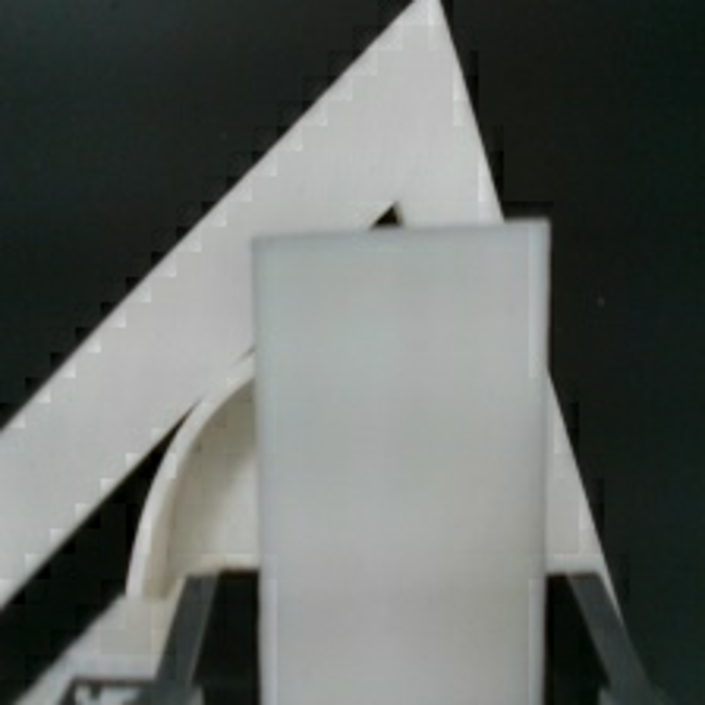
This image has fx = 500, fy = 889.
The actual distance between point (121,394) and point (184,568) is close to 3.7 centimeters.
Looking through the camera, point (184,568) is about 14.2 centimeters away.
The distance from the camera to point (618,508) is 15.3 centimeters.
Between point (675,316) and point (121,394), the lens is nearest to point (121,394).
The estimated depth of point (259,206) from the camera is 11.7 centimeters.
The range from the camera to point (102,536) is 15.3 centimeters.
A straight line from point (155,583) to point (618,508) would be 13.5 centimeters long.
